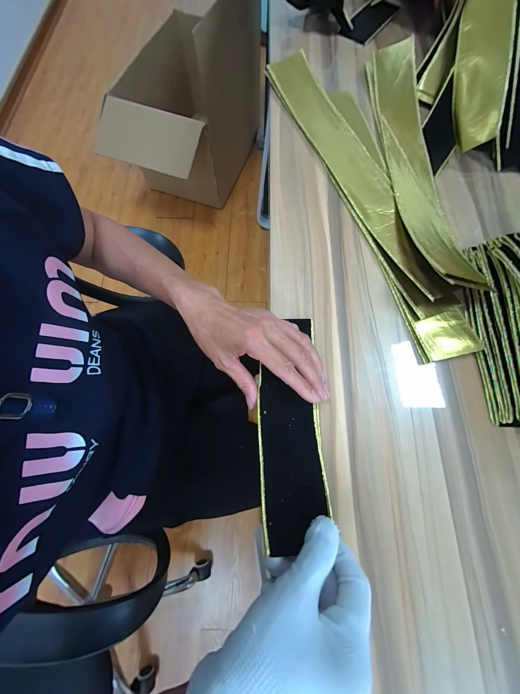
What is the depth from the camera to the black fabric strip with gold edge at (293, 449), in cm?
23.8
